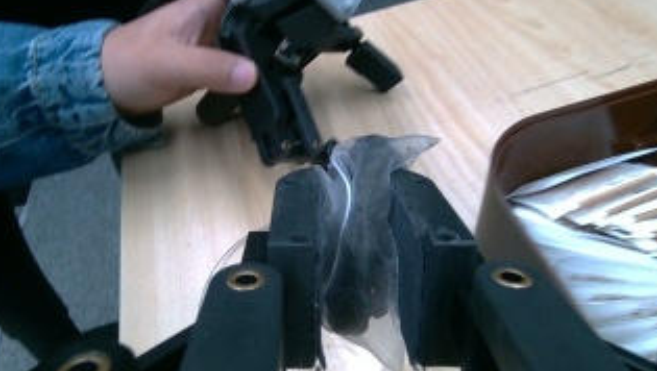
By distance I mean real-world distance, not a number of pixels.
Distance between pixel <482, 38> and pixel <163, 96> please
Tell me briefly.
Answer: About 25.8 centimetres apart.
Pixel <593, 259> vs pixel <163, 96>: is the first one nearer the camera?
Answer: Yes
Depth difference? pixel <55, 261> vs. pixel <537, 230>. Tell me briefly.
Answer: That's about 99.6 centimetres.
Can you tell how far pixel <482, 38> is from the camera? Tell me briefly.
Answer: About 37.2 centimetres from the camera.
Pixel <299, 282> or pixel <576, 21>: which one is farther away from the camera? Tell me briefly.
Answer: I think pixel <576, 21>.
